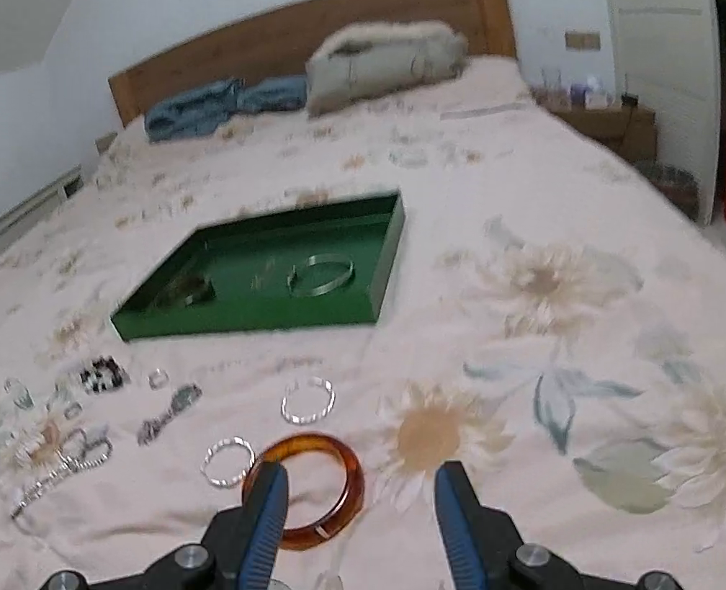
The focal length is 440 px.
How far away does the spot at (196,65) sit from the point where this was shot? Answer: 1.752 m.
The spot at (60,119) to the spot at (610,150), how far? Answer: 2.704 m.
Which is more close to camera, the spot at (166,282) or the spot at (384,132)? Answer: The spot at (166,282).
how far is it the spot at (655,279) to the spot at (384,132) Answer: 0.802 m.
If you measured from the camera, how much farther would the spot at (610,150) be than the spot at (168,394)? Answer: 1.066 m.
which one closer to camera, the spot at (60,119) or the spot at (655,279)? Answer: The spot at (655,279).
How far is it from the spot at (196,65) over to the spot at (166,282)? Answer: 1.691 m.
